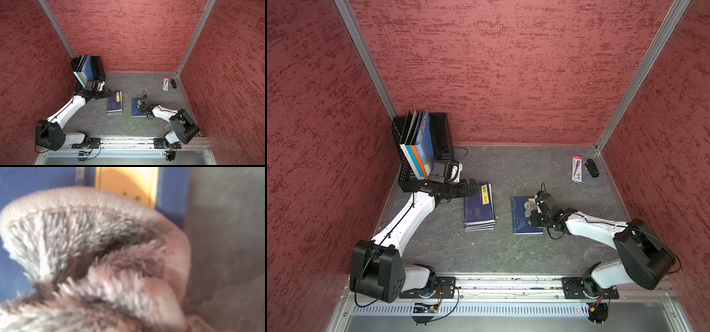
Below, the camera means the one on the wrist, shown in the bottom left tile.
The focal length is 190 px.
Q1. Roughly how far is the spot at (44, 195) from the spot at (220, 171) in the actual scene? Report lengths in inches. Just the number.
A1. 3.4

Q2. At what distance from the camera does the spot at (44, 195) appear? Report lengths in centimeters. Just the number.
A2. 6.9

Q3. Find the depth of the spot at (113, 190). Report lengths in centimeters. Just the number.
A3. 9.9

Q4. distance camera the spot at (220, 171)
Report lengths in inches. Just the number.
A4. 4.2

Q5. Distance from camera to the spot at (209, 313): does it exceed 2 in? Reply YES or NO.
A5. YES

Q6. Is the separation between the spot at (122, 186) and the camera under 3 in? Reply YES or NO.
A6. NO

